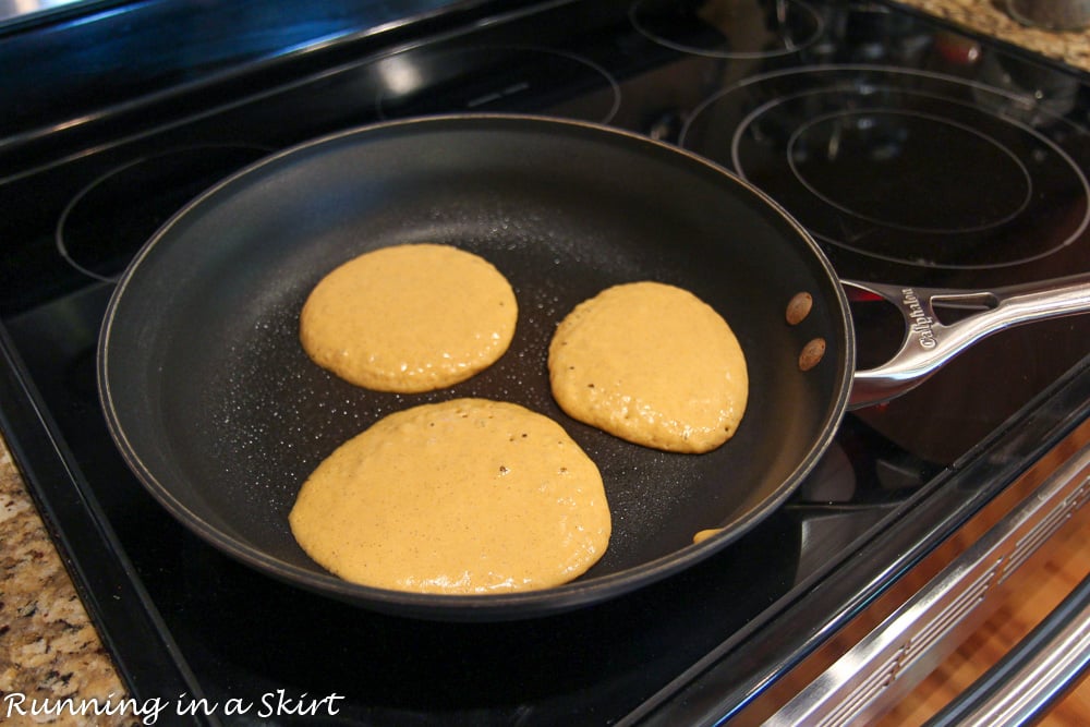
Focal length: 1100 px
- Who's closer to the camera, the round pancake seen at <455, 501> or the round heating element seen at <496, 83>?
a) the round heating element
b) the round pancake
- b
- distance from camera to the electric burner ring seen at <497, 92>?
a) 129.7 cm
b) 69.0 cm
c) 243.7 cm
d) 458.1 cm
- b
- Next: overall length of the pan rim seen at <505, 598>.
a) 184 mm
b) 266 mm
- b
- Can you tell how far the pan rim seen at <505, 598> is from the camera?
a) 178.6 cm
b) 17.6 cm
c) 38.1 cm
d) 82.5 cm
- c
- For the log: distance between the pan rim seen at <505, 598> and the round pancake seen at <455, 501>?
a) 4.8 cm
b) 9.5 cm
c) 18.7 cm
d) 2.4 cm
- b
